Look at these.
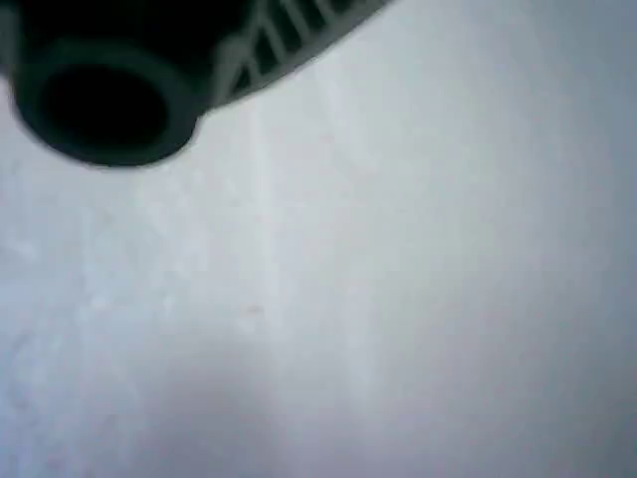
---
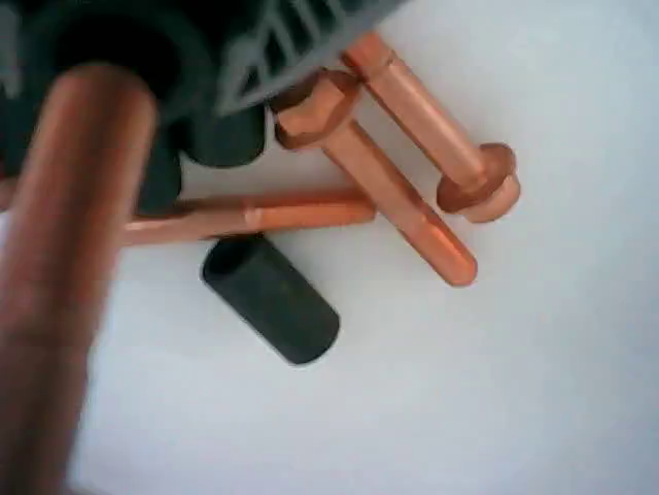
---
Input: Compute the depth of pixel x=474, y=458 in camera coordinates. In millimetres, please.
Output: 171 mm
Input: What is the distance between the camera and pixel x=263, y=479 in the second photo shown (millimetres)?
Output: 166 mm
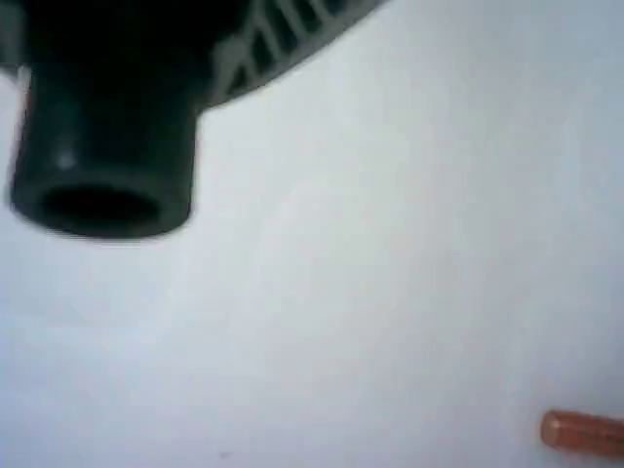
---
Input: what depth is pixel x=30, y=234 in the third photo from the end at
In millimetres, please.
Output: 207 mm
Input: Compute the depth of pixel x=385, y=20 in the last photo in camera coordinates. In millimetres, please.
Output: 222 mm
